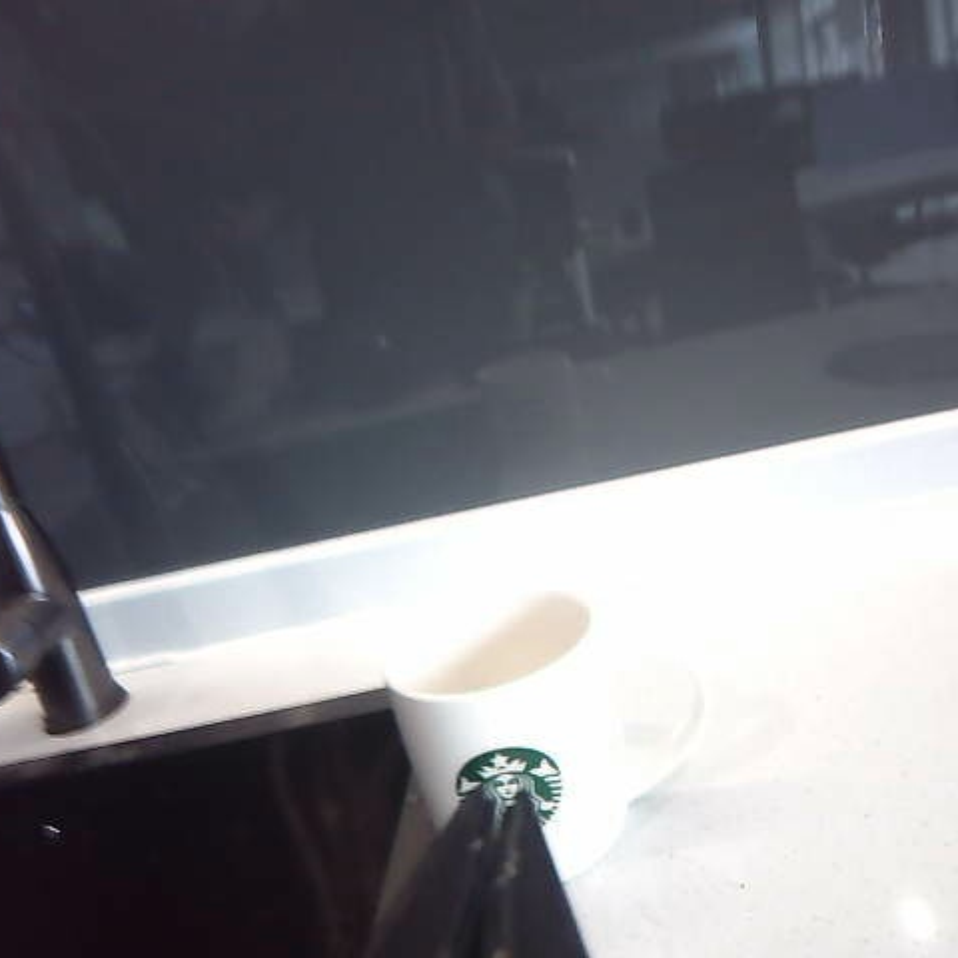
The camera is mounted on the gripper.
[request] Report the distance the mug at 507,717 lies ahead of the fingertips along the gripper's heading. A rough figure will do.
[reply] about 6 in
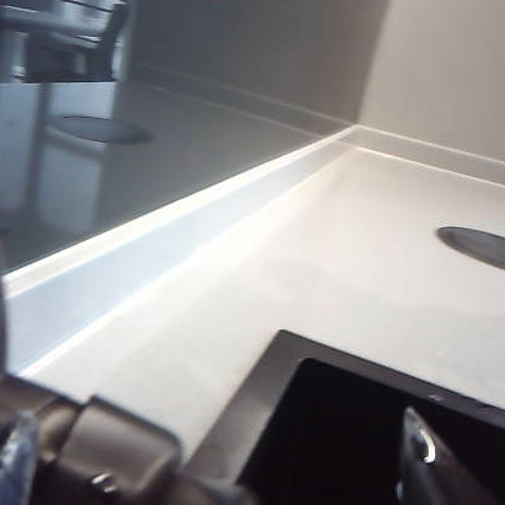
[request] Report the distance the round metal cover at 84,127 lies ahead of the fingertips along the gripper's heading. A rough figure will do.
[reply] about 10 in
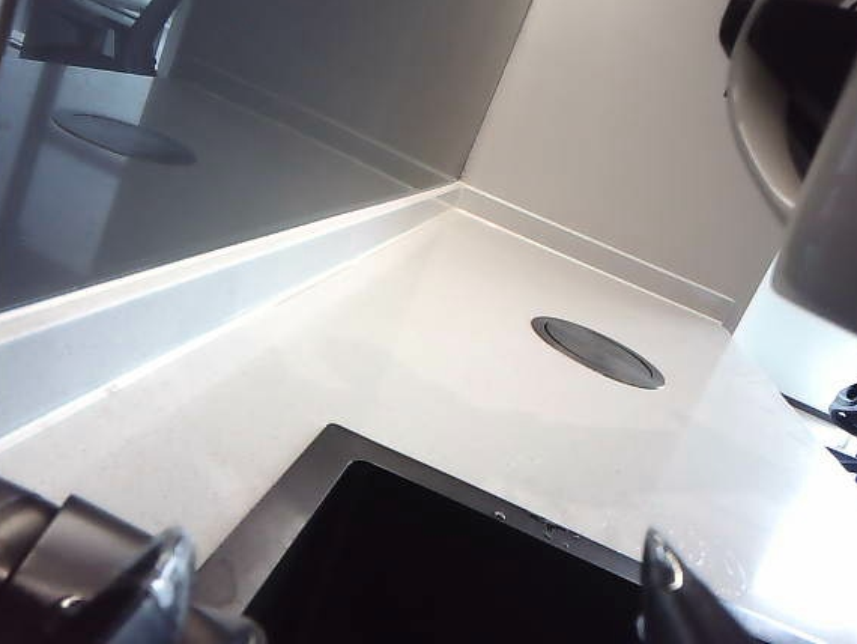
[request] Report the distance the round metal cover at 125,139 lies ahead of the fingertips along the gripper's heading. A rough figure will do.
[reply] about 10 in
